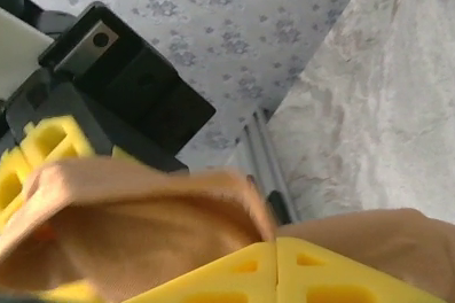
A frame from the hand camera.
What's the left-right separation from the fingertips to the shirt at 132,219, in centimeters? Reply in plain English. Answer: 3.7 cm left to line up with the shirt at 132,219.
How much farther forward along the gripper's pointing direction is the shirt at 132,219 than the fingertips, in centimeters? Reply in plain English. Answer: Close to 2.1 cm.
